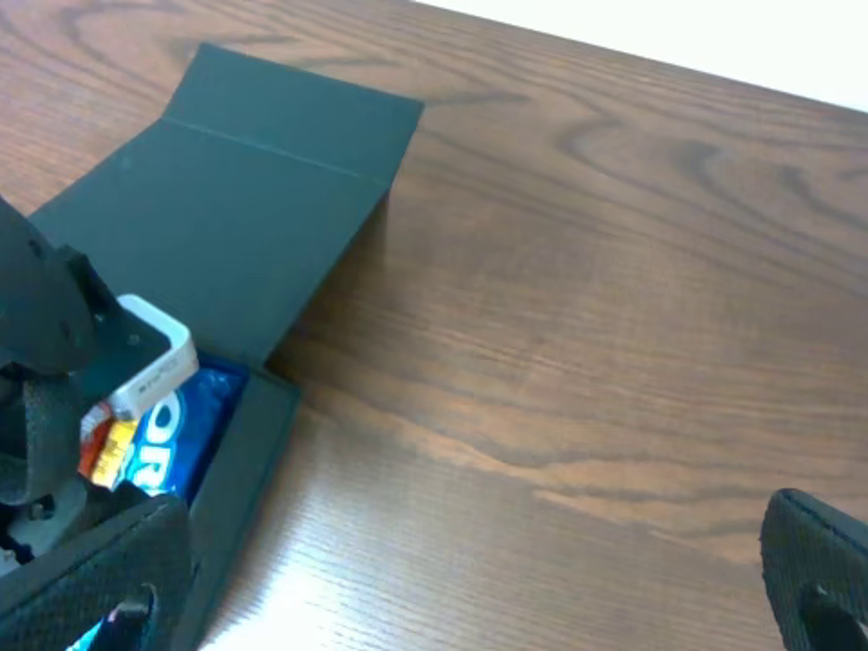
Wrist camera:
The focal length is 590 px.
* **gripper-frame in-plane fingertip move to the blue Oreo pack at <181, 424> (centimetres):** left by 16.0 / down by 11.5
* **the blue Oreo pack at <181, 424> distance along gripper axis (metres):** 0.198
